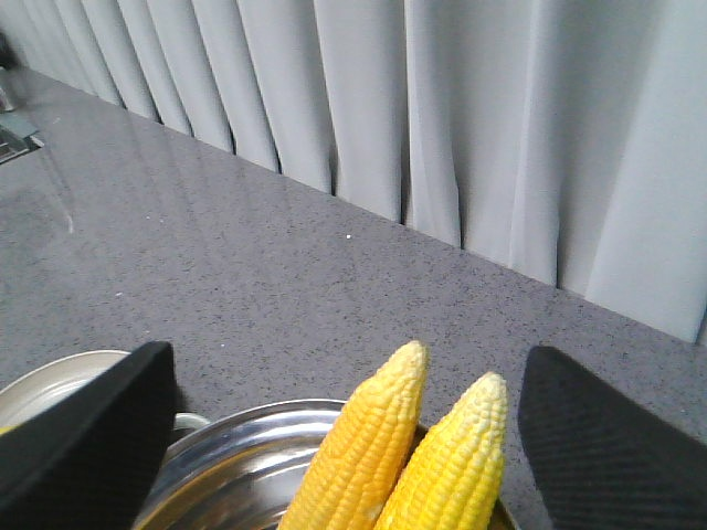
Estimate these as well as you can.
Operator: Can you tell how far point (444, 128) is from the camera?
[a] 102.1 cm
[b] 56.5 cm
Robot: b
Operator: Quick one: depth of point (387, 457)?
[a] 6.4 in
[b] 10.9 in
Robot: b
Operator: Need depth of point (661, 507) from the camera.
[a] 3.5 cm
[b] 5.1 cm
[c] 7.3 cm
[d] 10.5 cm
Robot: c
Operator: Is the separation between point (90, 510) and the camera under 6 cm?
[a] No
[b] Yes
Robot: a
